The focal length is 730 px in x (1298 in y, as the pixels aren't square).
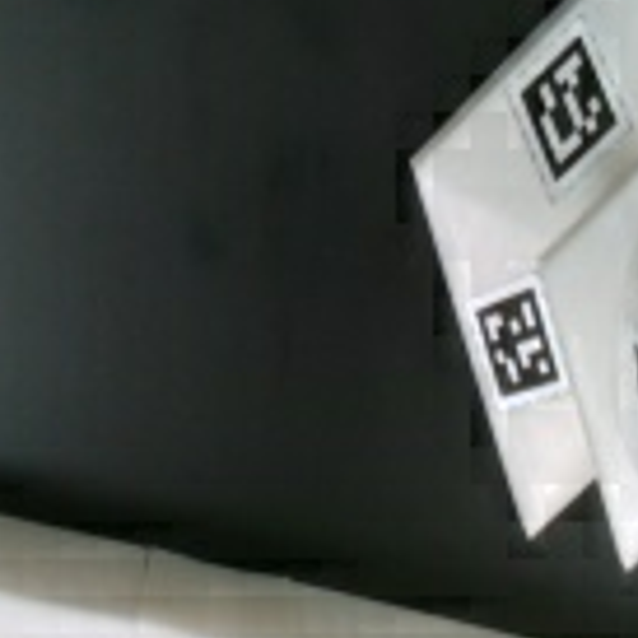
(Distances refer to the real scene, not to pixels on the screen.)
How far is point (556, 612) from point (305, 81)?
0.470 ft

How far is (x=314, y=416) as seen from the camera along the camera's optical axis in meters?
0.253

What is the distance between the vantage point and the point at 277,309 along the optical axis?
24.6 cm

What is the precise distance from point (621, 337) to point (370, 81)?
89mm

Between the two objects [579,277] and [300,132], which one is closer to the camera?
[579,277]

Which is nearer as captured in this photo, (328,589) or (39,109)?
(39,109)

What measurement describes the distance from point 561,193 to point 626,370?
5.1 cm

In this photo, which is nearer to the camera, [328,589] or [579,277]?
[579,277]

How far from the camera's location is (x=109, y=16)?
0.747 ft

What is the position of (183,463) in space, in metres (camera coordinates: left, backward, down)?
(0.047, -0.252, 0.028)

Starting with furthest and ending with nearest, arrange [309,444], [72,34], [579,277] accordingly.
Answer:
[309,444] → [72,34] → [579,277]

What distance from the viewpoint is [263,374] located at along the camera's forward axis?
0.250m

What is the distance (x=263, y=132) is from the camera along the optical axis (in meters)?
0.237

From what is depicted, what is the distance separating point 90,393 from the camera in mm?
245

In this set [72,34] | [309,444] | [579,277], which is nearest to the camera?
[579,277]

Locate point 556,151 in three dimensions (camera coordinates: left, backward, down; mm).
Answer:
(-73, -230, -29)

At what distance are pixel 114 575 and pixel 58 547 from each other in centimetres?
2.0

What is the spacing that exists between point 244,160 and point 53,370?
0.247ft

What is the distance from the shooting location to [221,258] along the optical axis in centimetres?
24.2

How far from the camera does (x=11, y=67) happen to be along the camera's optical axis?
22.7 centimetres

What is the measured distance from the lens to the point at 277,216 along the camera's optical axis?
24.2 centimetres

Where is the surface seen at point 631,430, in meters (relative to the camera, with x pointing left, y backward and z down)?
(-0.080, -0.191, 0.016)

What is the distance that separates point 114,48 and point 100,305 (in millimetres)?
47
